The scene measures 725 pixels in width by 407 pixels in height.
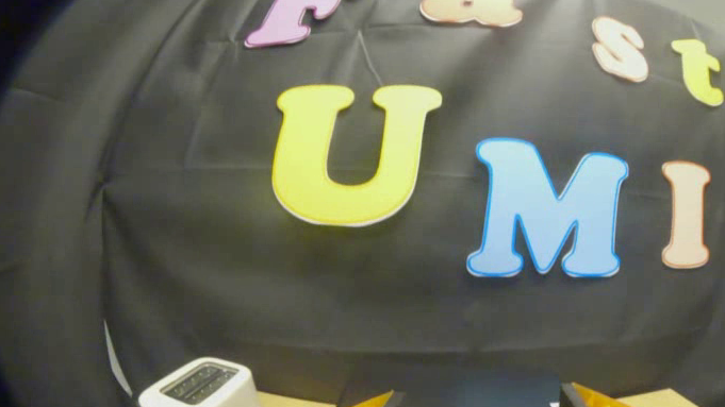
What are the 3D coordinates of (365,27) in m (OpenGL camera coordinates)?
(-0.031, 0.481, -0.729)

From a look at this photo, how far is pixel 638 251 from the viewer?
1.846 feet

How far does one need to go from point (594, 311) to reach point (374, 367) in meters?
0.487

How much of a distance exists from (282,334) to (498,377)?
0.457m

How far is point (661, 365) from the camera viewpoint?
0.508 m

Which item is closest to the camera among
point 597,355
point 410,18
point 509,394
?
point 509,394

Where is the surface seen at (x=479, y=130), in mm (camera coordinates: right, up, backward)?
(231, 178, -661)

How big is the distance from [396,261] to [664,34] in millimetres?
1032

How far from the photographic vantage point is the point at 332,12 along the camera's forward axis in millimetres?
751

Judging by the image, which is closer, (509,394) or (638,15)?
(509,394)

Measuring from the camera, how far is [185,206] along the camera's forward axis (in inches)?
29.19

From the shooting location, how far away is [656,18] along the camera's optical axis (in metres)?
0.577

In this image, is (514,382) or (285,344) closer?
(514,382)

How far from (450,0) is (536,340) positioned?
3.091ft

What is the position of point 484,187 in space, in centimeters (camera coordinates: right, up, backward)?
(23.8, 3.9, -63.9)

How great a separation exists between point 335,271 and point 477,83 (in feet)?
1.752

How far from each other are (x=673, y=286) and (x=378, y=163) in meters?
0.770

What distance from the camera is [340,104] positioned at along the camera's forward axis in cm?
70.6

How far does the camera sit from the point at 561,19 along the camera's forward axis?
2.091ft

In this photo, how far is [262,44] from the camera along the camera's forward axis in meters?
0.767

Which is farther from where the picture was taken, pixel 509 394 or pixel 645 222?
pixel 645 222

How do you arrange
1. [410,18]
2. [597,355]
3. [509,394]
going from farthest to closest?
[410,18], [597,355], [509,394]

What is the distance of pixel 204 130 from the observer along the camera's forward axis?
2.500 ft
